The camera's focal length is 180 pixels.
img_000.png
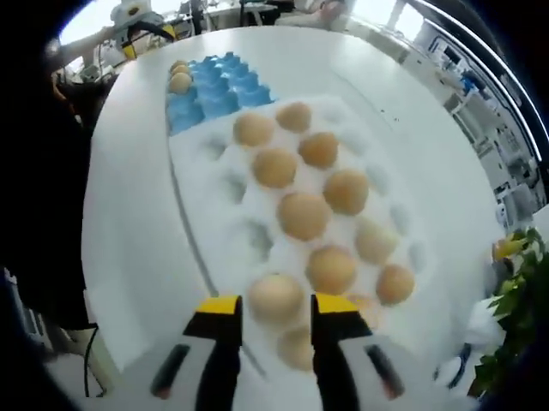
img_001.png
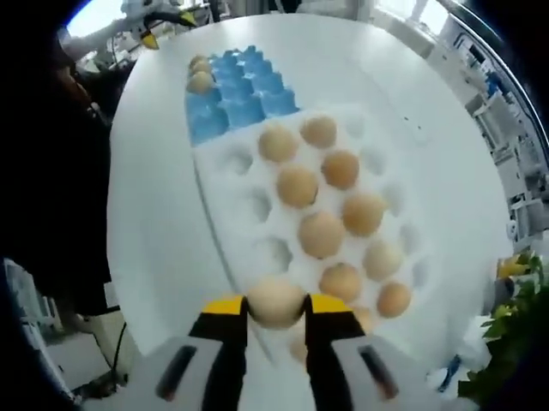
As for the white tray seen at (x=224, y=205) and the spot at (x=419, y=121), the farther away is the spot at (x=419, y=121).
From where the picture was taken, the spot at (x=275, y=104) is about 0.216m away.
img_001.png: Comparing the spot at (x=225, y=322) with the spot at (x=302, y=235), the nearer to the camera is the spot at (x=225, y=322).
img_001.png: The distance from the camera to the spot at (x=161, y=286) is 0.181m.
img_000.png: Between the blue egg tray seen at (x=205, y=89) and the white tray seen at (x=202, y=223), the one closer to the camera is the white tray.
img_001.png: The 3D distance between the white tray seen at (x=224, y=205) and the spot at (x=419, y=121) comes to 0.409m.
